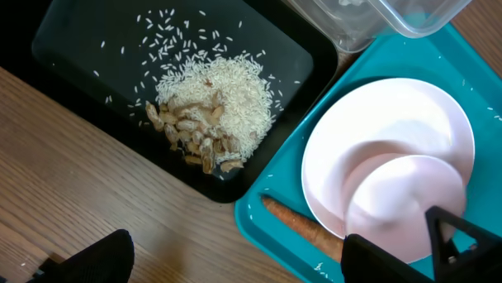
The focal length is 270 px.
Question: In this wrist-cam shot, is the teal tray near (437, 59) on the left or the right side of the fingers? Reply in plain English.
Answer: Confirmed: right.

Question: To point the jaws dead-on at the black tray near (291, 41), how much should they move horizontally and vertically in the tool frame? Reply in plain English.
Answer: Roughly 2.1 inches to the right and 2.0 inches up.

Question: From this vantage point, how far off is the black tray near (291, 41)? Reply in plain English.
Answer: About 10.6 inches.

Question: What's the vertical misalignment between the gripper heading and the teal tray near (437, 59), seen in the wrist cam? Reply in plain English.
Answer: 1.4 inches up relative to the gripper axis.

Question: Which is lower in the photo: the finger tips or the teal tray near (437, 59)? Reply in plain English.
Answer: In the photo, the finger tips appear lower than the teal tray near (437, 59).

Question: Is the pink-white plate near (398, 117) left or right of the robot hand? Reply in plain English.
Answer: I'd say right.

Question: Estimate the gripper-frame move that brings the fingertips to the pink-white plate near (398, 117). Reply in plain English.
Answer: In the gripper's frame, the offset from the fingertips to the pink-white plate near (398, 117) is 6.7 inches to the right, 0.9 inches down and 7.9 inches forward.

